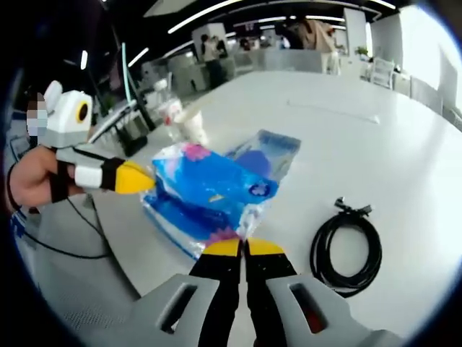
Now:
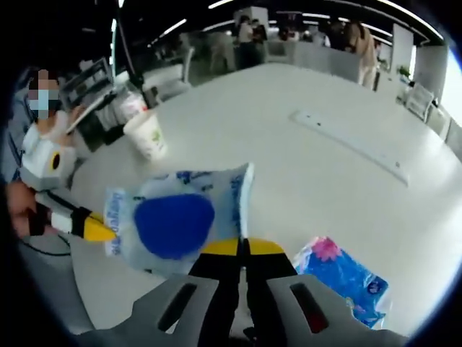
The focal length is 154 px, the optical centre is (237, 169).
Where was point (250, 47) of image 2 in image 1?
[216, 64]
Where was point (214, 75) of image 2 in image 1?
[185, 98]
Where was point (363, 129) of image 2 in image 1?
[336, 100]
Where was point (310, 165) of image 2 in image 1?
[314, 123]
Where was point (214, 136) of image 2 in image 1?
[243, 123]
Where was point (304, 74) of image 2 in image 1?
[279, 76]
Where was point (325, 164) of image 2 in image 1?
[322, 121]
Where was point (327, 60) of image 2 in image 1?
[290, 60]
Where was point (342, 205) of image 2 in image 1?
[341, 136]
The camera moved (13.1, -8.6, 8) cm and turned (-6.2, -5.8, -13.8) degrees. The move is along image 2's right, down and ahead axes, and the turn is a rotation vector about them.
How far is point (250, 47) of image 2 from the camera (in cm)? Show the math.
Same point in image 1: (216, 64)
Lens distortion: too large to triangulate
Depth by eye: about 248.4 cm
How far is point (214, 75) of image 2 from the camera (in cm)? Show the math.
Same point in image 1: (185, 98)
Lens distortion: too large to triangulate
Depth by eye: about 349.0 cm
